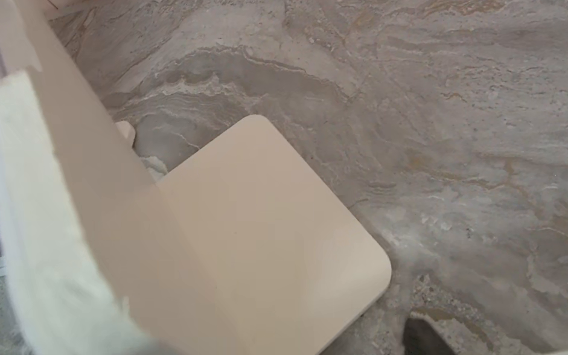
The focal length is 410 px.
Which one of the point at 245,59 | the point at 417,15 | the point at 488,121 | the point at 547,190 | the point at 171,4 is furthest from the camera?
the point at 171,4

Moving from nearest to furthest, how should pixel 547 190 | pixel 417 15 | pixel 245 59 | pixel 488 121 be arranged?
pixel 547 190 < pixel 488 121 < pixel 417 15 < pixel 245 59

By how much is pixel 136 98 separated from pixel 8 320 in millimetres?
200

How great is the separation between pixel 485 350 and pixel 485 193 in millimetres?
76

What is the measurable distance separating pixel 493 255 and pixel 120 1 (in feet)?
1.378

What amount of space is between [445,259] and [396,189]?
0.046m

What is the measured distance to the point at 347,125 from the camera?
284mm

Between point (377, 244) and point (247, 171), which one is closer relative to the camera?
point (377, 244)

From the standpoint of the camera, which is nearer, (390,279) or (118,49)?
(390,279)

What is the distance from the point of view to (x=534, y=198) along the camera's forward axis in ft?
0.755

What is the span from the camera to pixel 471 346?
224 mm

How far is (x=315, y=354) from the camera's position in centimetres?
24.5

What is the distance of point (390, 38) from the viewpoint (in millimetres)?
291

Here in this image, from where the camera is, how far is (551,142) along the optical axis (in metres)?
0.234

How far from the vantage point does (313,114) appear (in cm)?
29.6

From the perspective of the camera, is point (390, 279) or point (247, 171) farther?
point (247, 171)

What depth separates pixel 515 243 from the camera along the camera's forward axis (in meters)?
0.228

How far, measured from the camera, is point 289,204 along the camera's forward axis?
0.277 m

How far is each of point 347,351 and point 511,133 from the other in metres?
0.152

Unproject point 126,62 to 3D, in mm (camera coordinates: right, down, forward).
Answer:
(-160, -109, 393)

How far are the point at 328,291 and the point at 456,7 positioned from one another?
20.2 centimetres

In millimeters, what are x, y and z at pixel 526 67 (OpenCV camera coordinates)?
(150, -65, 250)

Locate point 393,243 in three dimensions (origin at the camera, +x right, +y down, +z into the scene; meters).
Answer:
(0.064, 0.034, 0.251)
